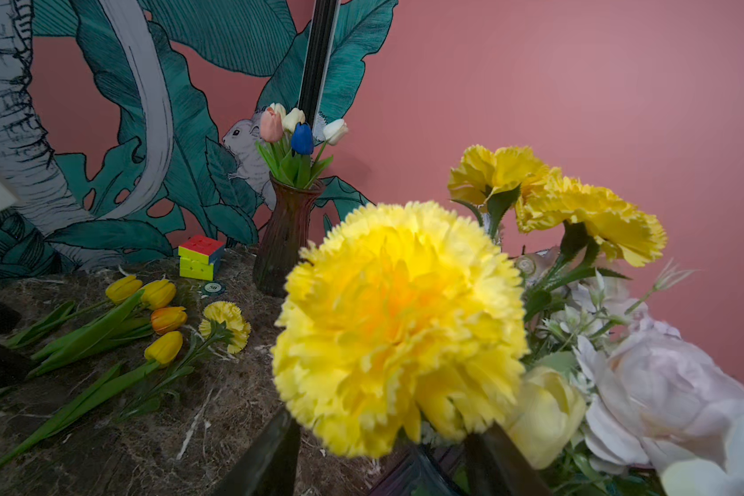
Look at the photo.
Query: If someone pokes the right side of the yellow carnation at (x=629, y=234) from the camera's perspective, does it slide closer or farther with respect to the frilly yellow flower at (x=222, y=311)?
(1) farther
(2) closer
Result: (2)
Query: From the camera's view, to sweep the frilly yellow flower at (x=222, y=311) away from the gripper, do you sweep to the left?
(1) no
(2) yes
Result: (2)
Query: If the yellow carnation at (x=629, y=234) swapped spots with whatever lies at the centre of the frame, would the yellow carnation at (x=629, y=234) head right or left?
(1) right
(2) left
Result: (2)
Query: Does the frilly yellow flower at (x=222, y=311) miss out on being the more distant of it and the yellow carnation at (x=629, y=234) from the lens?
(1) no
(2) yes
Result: (1)
